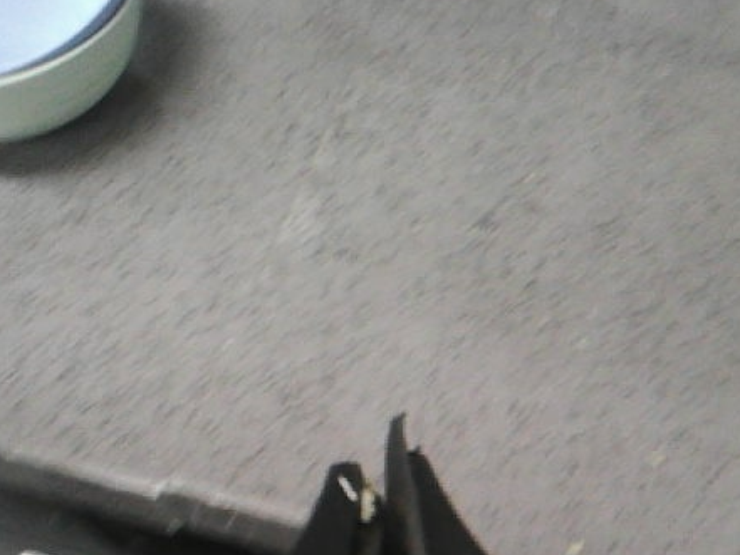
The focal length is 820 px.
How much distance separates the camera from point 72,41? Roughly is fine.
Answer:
32 cm, roughly.
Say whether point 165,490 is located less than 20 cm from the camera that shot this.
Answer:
No.
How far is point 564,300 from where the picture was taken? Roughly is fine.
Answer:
It's 32 cm away.
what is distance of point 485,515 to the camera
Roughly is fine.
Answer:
I'd say 27 cm.
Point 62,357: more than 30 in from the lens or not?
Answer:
No.
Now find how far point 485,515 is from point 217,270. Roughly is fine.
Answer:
Around 14 cm, point to point.
